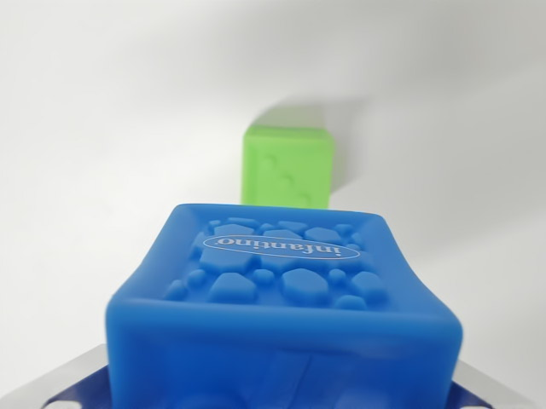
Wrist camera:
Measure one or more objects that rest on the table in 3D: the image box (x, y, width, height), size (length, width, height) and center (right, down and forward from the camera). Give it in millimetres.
green rubber block: [242, 126, 92, 83]; [52, 44, 52]; [9, -27, 279] mm

